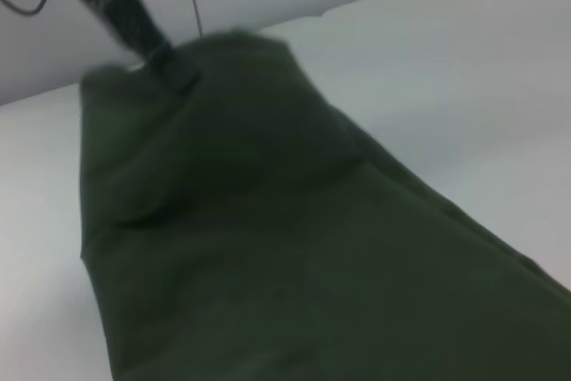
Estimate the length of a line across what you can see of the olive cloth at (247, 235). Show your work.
Physical span ≈ 27.5 cm
Edges: (83, 235), (492, 235)
Span in pixels = 492 - 83 = 409 px
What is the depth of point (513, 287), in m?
0.337
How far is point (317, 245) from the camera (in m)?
0.393
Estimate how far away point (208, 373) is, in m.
0.324
